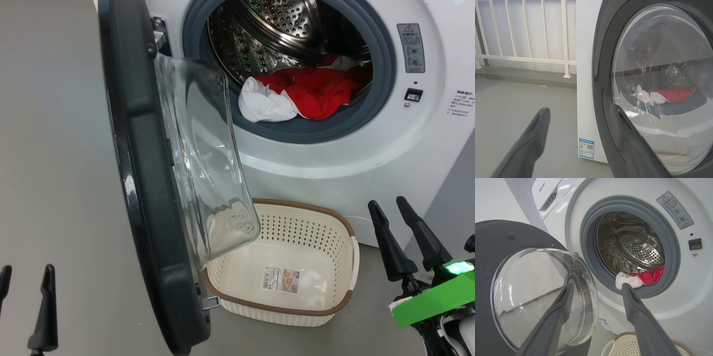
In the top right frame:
<question>In terms of distance to the camera, which is greater: the white railing at (525, 21) or the blue label at (586, 148)?</question>
<answer>The white railing.</answer>
<question>Do you know how wide the blue label at (586, 148) is?</question>
<answer>Approx. 0.063 m.</answer>
<question>Please determine how far apart the blue label at (586, 148) and the white railing at (525, 21) are.</question>
<answer>Approx. 0.997 m.</answer>
